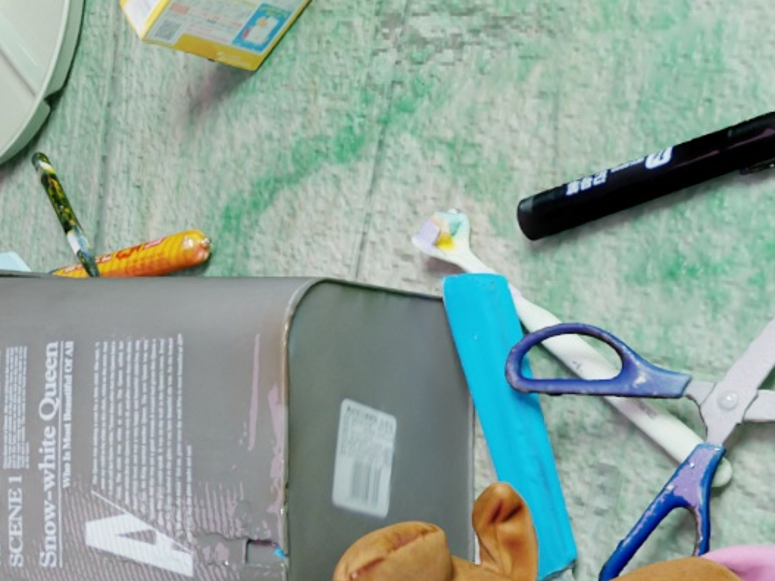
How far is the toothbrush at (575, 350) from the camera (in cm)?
59.7
